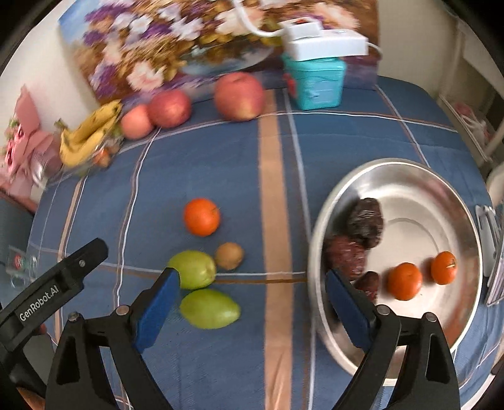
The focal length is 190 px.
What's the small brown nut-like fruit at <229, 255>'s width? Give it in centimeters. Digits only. 2.5
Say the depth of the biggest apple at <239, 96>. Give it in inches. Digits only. 8.7
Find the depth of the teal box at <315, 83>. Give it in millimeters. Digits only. 206
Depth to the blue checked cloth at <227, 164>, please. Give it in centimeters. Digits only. 23.1
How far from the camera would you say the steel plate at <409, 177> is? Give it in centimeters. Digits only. 16.3
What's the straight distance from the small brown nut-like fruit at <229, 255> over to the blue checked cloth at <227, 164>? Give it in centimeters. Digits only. 11.6
